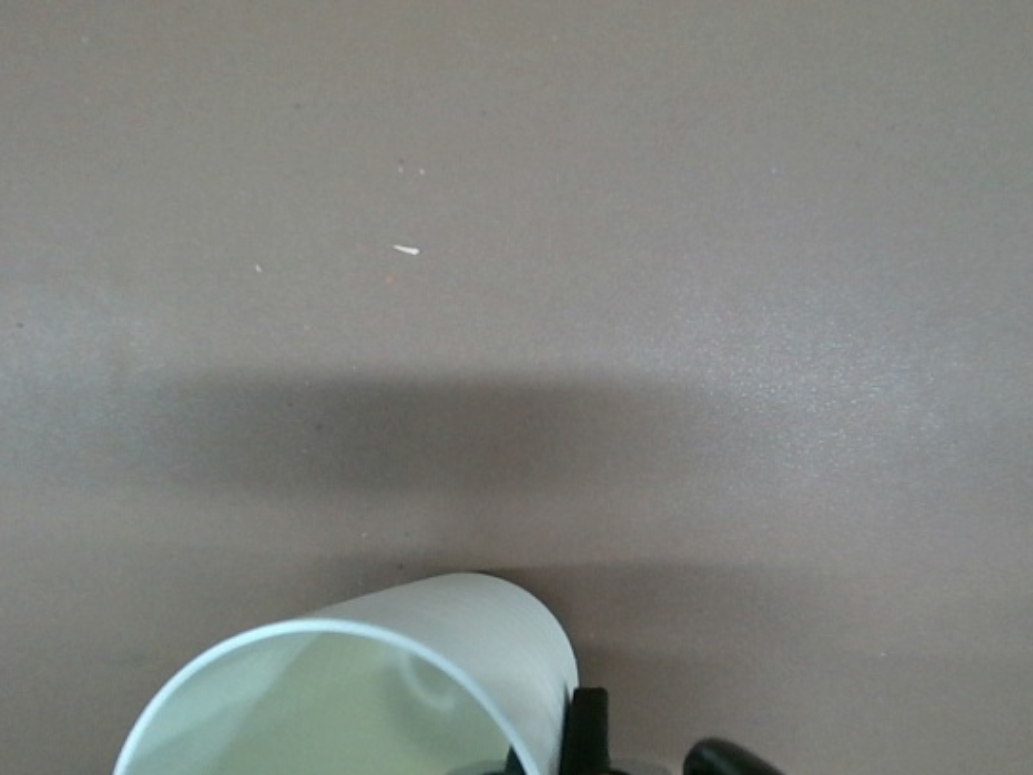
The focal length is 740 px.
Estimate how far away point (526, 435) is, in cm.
19.6
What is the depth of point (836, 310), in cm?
19.3
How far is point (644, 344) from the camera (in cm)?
19.4
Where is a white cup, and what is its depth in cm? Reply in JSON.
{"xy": [394, 688], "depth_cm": 20.3}
